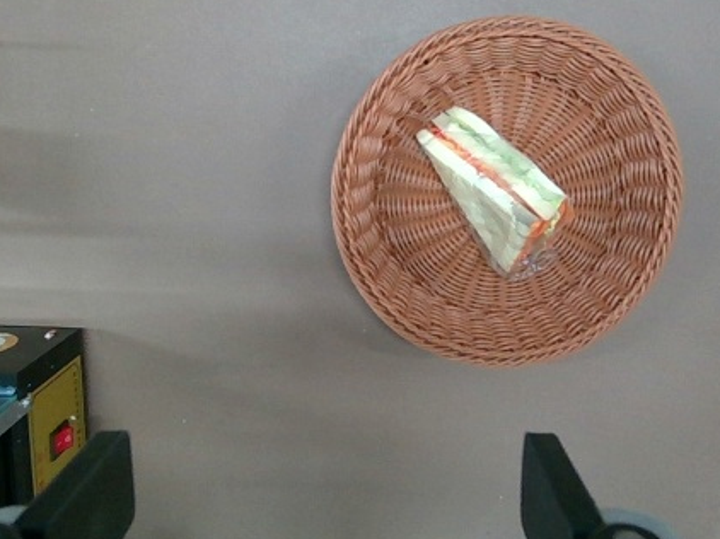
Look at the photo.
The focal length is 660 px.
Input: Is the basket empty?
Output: No, it holds a sandwich.
Input: Tell me the distance from the viewpoint to the sandwich @ <493, 188>. In centimetres, please. Reply in plain English.
Output: From where the picture was taken, the sandwich @ <493, 188> is about 49.4cm away.
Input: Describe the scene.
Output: A round reddish-brown basket holding a wrapped sandwich sits on a plain grey surface. A black and yellow box with a red switch is partly visible at the left edge. Two dark gripper fingers show at the bottom.
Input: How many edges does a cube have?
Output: Twelve edges.
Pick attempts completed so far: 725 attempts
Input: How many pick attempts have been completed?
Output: 725 pick attempts have been completed.
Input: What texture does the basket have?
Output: It has a woven, wicker-like texture.
